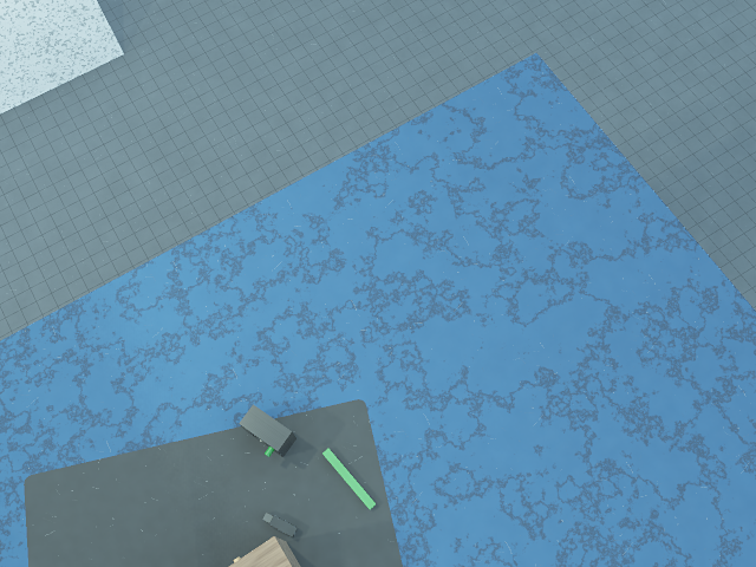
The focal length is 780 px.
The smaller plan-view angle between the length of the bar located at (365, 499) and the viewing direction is 38 deg.
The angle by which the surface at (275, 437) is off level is 0 deg.
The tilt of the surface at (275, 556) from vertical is 89 deg.
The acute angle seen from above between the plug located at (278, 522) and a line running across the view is 27 deg.
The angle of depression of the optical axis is 68 deg.
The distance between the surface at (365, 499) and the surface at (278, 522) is 11.7 cm.
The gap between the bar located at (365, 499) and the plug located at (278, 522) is 8.5 cm.
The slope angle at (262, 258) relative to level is 0 deg.
